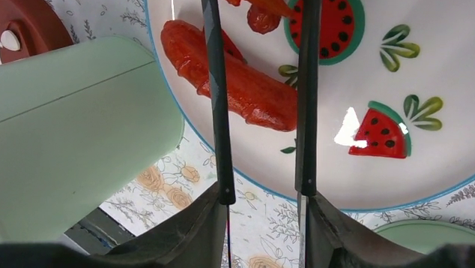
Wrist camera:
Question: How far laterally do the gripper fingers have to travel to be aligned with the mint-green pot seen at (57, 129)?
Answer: 0.107 m to the left

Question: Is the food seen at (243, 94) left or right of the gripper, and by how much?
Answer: 0.010 m to the left

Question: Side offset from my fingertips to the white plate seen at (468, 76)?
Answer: 0.093 m to the right

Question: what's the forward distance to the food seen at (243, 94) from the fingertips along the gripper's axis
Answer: 0.052 m

